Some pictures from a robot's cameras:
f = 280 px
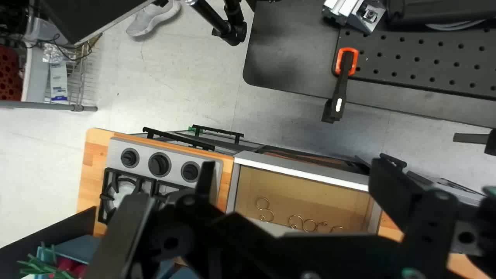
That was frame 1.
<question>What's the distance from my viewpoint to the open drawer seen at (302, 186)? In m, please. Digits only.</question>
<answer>0.72</answer>
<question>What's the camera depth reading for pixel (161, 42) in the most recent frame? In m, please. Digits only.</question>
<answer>1.37</answer>
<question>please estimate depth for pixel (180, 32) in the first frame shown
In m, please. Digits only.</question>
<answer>1.35</answer>
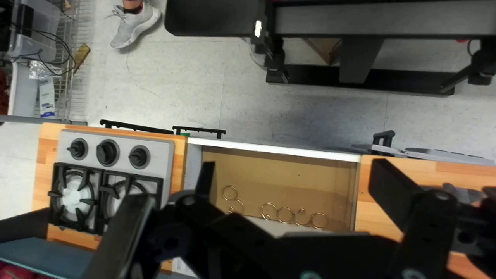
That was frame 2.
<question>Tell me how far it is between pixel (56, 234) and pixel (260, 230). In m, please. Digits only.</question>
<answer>0.77</answer>
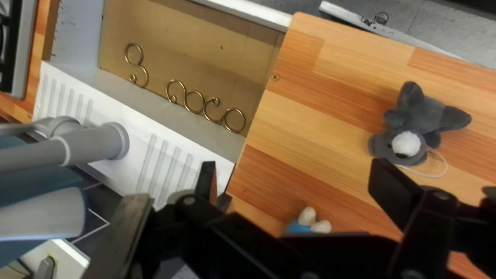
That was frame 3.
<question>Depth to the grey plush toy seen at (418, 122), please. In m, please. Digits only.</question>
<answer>0.22</answer>
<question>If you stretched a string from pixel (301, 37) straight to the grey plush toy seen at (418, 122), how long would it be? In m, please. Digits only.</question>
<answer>0.13</answer>
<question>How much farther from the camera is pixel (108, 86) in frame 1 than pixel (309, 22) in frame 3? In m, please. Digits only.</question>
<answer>1.16</answer>
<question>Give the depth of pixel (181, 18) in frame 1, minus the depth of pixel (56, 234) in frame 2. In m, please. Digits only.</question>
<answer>0.67</answer>
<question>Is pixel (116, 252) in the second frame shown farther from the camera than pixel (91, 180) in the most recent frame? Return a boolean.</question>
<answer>False</answer>
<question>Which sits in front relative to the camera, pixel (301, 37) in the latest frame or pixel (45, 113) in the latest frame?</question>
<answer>pixel (301, 37) in the latest frame</answer>
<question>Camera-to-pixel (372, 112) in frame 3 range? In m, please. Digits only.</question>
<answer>0.26</answer>
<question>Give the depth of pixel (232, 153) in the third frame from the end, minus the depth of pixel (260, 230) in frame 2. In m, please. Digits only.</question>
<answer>0.67</answer>
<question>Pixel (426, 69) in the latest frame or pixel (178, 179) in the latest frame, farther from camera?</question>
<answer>pixel (178, 179) in the latest frame</answer>
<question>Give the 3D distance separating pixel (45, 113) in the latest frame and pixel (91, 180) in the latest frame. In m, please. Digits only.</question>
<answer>0.13</answer>
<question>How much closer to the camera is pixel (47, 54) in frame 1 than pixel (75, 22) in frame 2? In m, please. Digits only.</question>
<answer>0.19</answer>
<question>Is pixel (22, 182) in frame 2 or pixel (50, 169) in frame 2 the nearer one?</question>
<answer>pixel (50, 169) in frame 2</answer>
